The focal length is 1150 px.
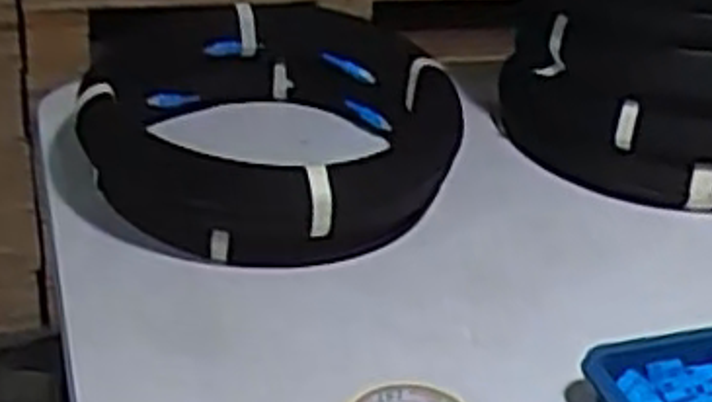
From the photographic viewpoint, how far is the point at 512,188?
3.205 ft

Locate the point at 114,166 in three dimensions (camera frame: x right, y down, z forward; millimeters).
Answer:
(-182, -26, 878)

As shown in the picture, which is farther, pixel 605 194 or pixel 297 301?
pixel 605 194

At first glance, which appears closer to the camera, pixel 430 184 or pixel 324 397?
pixel 324 397

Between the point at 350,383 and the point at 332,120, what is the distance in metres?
0.363

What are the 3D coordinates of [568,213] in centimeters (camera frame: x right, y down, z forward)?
(17.7, 1.0, 95.6)

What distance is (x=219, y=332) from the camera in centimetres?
78.5

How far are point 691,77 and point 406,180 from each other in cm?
24.8

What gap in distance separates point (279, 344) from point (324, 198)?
0.109 m

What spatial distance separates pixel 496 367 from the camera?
777 millimetres

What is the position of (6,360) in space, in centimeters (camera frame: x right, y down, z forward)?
(-50.8, 23.2, 169.8)

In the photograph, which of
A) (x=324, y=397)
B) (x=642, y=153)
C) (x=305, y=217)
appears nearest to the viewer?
(x=324, y=397)

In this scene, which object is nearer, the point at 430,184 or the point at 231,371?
the point at 231,371

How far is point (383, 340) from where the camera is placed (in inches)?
31.19

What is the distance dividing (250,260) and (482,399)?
0.667 feet

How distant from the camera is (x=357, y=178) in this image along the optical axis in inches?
32.93

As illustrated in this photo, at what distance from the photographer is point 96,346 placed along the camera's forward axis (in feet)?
2.549

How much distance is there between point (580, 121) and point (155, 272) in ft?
1.233

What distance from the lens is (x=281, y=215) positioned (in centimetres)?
81.8

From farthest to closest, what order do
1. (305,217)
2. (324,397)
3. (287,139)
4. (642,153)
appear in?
(287,139) → (642,153) → (305,217) → (324,397)

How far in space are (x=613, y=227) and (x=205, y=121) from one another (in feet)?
1.211

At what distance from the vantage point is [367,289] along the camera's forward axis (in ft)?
2.750

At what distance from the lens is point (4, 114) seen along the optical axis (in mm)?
1640
